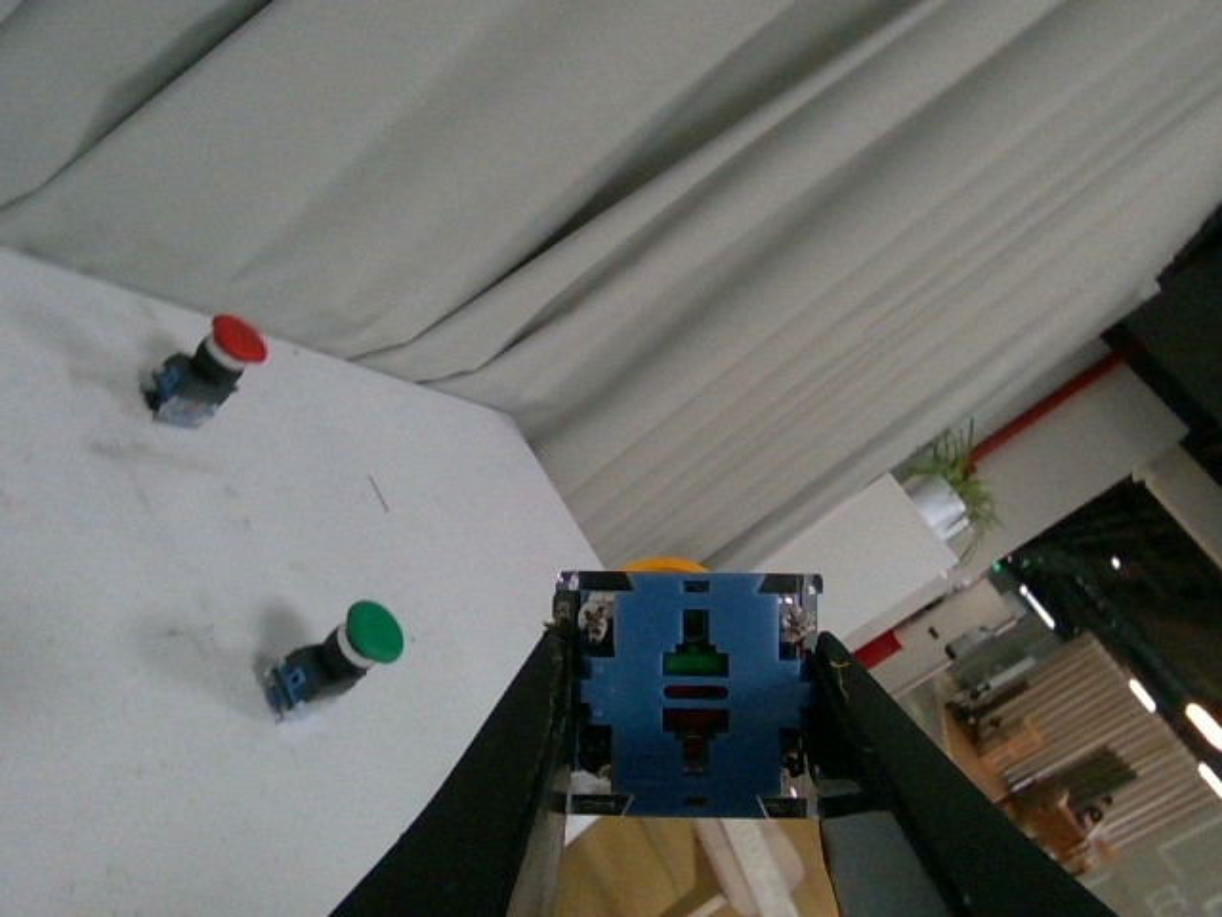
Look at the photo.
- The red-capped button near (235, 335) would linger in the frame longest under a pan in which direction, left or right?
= left
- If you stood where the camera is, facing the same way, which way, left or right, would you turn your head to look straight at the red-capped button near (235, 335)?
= left
